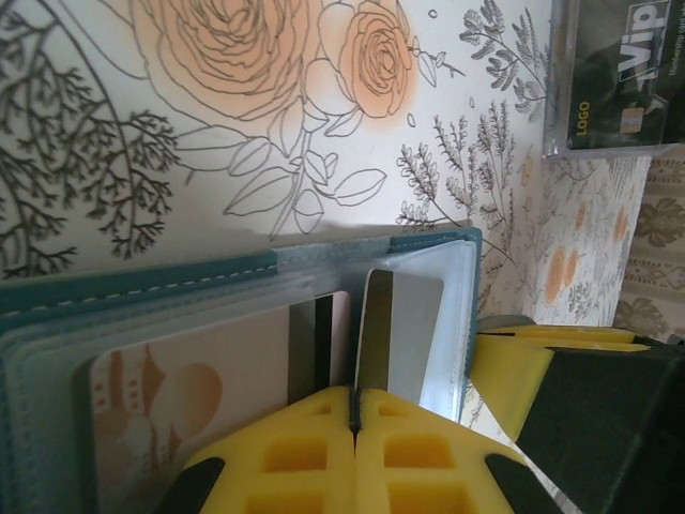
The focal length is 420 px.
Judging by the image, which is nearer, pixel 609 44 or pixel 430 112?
pixel 430 112

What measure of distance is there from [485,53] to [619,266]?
446 millimetres

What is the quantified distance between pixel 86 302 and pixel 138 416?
1.9 centimetres

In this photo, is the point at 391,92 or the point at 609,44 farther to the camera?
the point at 609,44

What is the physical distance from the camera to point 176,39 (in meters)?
0.066

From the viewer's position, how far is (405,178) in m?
0.121

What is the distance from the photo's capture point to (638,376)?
5.07 inches

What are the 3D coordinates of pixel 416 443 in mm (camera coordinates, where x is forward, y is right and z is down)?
(70, 12, 31)

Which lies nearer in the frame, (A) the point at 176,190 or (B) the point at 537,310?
(A) the point at 176,190

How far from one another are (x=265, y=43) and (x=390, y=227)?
59mm

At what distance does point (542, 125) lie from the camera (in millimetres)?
200

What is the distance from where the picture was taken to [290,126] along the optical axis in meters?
0.086

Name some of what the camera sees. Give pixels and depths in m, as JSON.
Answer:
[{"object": "open wallet", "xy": [162, 290], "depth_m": 0.069}, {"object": "tan card", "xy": [183, 407], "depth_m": 0.068}]

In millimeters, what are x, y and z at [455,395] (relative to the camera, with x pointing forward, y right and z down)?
(155, 41, 51)

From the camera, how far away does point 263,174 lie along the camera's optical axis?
0.274ft

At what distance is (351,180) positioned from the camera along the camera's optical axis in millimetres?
104

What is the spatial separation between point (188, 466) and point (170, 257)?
34 millimetres

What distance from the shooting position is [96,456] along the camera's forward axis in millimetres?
60
